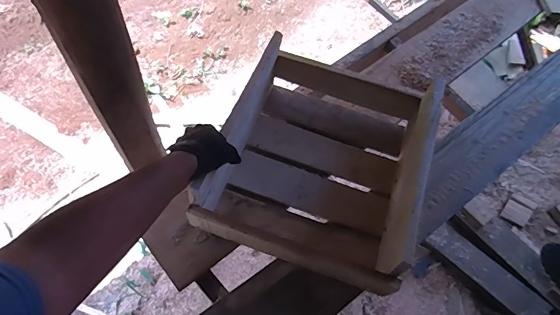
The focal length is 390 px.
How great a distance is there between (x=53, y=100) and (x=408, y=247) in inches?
90.44

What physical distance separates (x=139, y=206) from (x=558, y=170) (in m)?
1.84

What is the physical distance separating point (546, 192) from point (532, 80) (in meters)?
0.80

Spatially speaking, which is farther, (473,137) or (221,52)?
(221,52)

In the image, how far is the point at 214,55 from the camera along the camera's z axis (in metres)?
2.68

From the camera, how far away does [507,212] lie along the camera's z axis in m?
1.61

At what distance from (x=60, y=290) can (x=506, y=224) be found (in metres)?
1.66

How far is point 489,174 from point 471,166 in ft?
0.15

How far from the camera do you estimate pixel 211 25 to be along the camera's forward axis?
271.2 centimetres

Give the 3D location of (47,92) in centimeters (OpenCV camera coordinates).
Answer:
(-138.9, -39.1, 232.1)

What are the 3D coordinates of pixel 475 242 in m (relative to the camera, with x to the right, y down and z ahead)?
(0.755, 0.328, 1.499)

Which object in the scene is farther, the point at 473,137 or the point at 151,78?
the point at 151,78

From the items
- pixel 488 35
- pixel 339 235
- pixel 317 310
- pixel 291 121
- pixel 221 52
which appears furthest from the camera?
pixel 221 52

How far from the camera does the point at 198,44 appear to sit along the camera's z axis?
8.675 feet

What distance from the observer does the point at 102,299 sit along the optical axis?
1.65 m

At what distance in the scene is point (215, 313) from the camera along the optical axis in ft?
2.37

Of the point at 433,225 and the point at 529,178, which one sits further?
the point at 529,178

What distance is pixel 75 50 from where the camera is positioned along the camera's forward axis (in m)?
0.53

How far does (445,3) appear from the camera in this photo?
1.26m

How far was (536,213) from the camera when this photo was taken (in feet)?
5.35

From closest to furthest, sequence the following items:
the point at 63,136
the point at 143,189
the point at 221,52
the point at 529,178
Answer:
the point at 143,189
the point at 529,178
the point at 63,136
the point at 221,52

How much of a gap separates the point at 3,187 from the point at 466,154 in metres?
2.20

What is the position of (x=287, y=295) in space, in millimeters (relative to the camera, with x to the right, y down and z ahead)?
(13, 262, 737)
